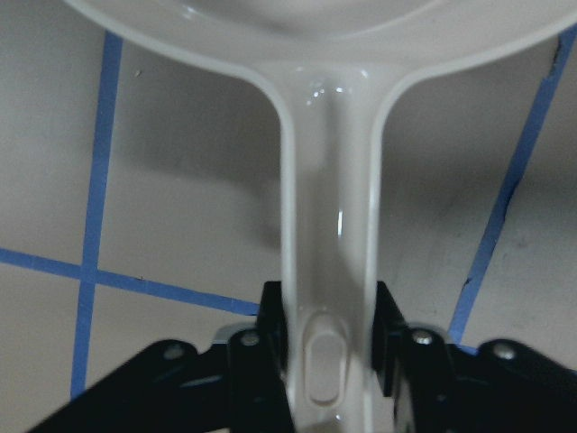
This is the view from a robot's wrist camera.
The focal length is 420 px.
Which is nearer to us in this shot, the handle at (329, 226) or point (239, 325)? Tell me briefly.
Point (239, 325) is closer to the camera.
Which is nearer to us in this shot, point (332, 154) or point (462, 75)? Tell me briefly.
Point (332, 154) is closer to the camera.
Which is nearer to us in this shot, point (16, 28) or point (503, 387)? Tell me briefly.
Point (503, 387) is closer to the camera.
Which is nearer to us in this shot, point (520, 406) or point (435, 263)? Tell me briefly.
Point (520, 406) is closer to the camera.
